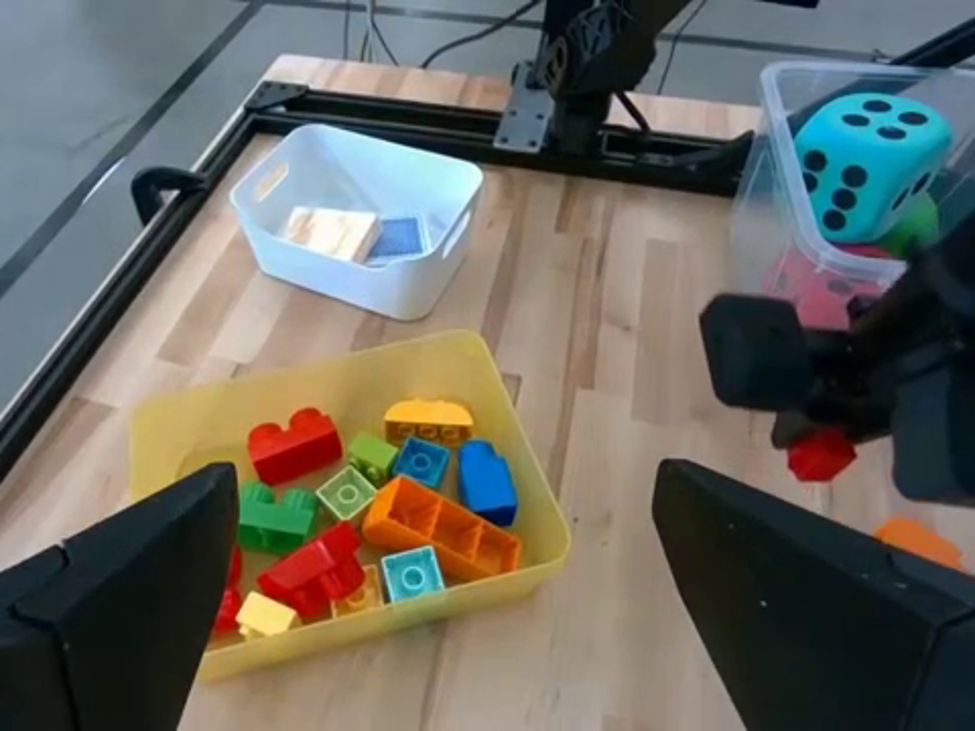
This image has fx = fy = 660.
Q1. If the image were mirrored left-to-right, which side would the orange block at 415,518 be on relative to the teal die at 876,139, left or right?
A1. Right.

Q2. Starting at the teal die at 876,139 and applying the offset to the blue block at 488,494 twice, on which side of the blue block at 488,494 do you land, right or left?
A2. Left.

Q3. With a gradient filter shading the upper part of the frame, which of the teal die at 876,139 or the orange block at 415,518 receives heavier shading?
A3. The teal die.

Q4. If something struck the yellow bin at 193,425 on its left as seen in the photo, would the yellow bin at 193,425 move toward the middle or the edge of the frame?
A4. The middle.

